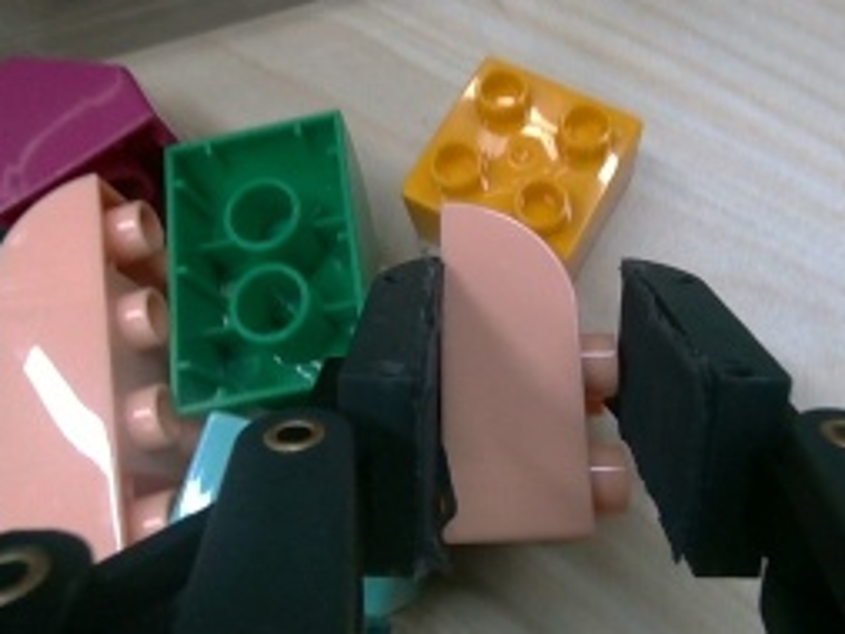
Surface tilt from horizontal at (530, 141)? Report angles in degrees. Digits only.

8

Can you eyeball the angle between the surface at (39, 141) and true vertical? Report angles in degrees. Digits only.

89

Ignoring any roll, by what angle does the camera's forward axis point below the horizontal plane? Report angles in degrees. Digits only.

71

